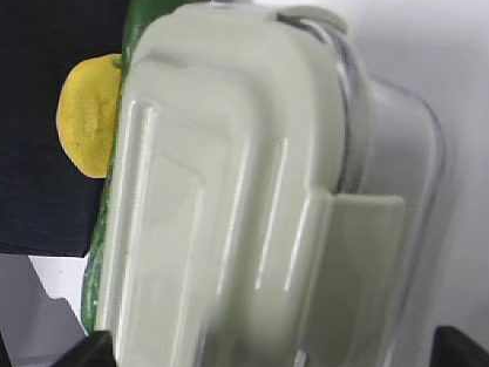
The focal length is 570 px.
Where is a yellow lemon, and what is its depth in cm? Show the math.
Position in the image: (88, 101)
Endpoints: (80, 170), (92, 59)
Apparent size = √((92 - 80)² + (170 - 59)²) = 112 px
True size ≈ 5.5 cm
Distance = focal length · true size / apparent size = 570 · 5.5 / 112 = 28.0 cm
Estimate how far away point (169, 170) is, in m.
0.149
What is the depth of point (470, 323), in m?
0.141
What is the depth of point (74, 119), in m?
0.280
